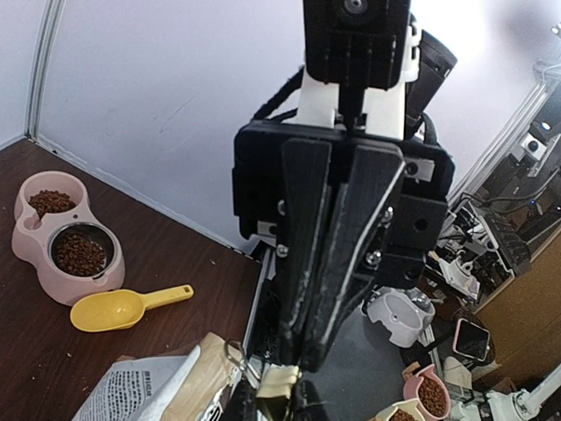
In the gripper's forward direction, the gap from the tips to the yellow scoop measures 10.6 in.
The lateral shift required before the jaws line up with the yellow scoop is 9.1 in to the left.
